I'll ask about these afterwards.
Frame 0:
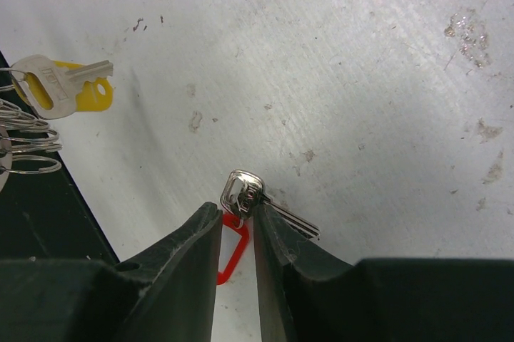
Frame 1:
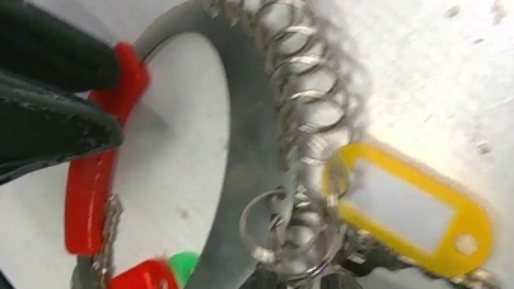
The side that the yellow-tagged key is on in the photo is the right.
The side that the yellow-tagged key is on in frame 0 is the left.
